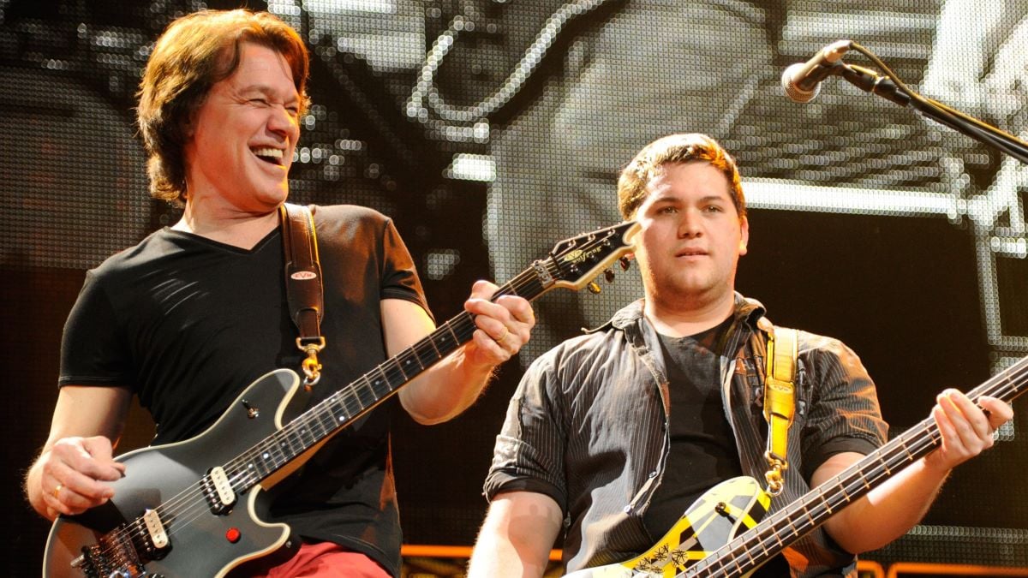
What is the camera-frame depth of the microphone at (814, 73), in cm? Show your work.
Edge pixels: (781, 86), (850, 48)
Actual span across the view ≈ 18.4 cm
Apparent span = √((850 − 781)² + (86 − 48)²) = 79 px
Focal length ≈ 2080 px
Depth = focal length × actual span ÷ apparent span = 2080 × 18.4 ÷ 79 = 484.5 cm
